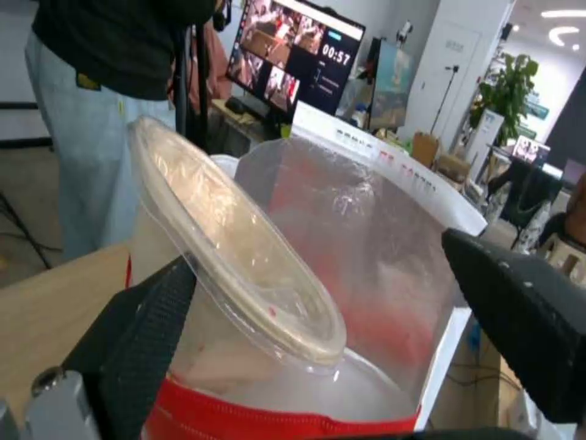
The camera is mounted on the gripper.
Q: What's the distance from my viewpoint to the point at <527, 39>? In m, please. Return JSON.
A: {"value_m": 4.07}
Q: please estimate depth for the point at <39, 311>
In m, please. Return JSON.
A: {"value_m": 0.42}
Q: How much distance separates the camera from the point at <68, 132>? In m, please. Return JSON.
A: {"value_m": 0.68}
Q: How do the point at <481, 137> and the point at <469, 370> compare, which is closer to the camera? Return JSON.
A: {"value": "point at <469, 370>"}
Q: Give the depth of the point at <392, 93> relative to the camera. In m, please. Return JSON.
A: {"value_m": 1.70}
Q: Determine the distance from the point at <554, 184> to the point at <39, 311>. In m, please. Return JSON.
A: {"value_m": 3.18}
